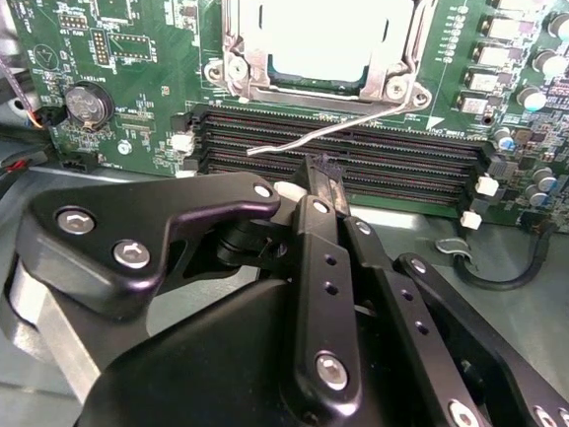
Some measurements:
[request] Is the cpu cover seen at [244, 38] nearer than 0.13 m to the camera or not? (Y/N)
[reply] N
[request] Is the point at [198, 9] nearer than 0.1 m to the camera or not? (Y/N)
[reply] N
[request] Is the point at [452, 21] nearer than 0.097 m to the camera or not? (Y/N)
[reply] N
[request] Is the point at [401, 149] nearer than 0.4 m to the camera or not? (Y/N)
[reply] Y
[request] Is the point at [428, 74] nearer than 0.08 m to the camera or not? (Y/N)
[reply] N
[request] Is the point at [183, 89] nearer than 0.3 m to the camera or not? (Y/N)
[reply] Y
